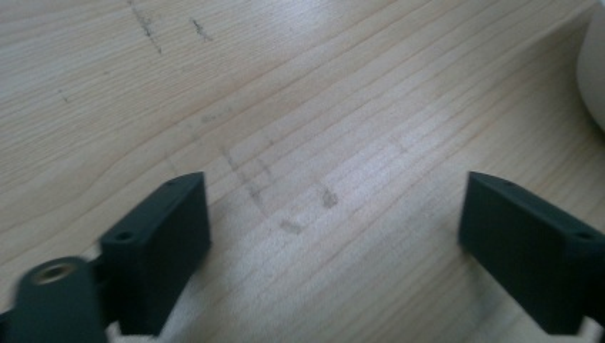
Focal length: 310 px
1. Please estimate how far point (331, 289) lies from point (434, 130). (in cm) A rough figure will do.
The distance is about 8 cm.
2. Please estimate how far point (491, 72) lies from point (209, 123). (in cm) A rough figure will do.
The distance is about 13 cm.
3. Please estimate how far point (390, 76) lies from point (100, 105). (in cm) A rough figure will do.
The distance is about 13 cm.
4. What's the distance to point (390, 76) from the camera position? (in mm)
It's 144 mm away.
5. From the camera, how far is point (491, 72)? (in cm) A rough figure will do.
That's 15 cm.
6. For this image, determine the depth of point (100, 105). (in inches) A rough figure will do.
Depth: 5 in.
